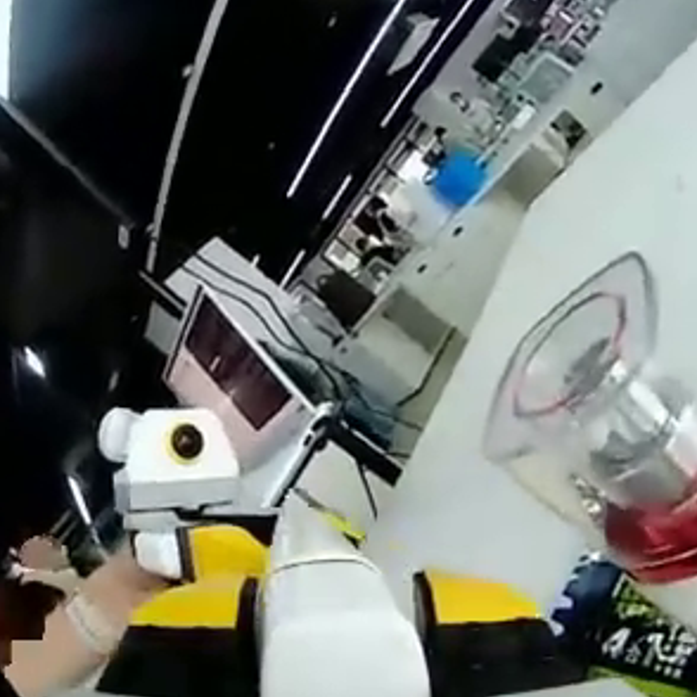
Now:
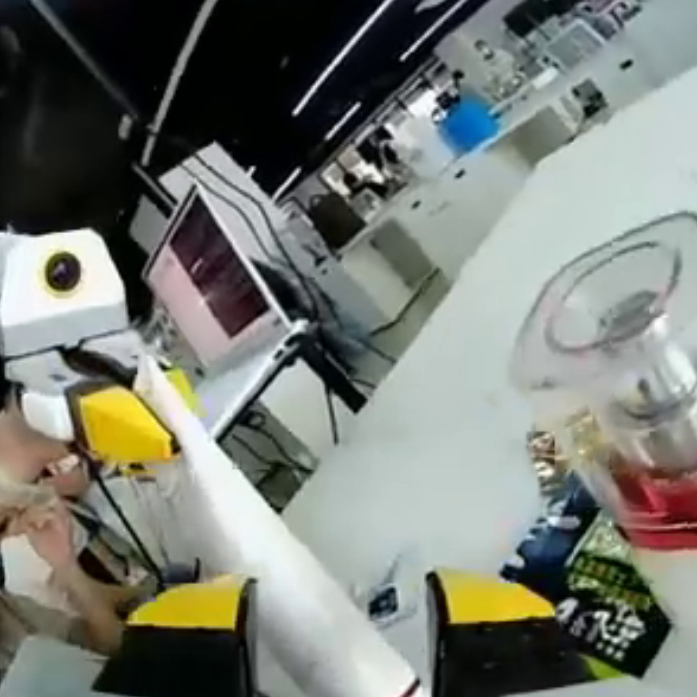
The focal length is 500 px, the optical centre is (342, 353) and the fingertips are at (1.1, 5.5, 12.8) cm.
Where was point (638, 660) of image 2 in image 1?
[696, 675]
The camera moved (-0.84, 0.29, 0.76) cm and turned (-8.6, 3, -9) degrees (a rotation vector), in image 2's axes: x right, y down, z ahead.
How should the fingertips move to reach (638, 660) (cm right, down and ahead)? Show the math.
Match in image 1: (696, 675)
Lens distortion: too large to triangulate
Estimated depth ≈ 14.6 cm
Right of the camera ≈ 11.9 cm
Down from the camera ≈ 12.3 cm
Offset = (right, down, depth) − fingertips = (11.9, 12.3, 14.6) − (1.1, 5.5, 12.8) = (10.8, 6.8, 1.8) cm
Between the fingers? no
